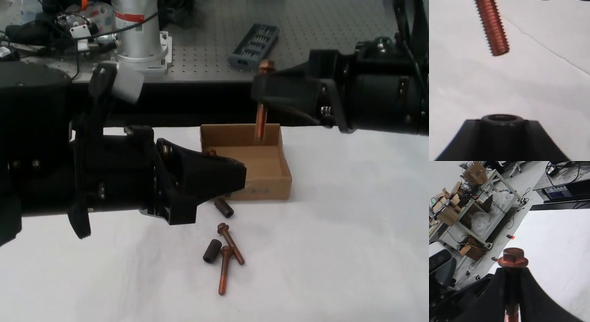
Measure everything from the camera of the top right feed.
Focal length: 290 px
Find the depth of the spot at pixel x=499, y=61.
approx. 61.1cm
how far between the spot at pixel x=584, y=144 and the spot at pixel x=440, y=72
approx. 29.4cm
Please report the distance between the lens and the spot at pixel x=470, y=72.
approx. 54.3cm
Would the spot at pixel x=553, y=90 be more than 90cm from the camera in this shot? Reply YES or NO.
NO
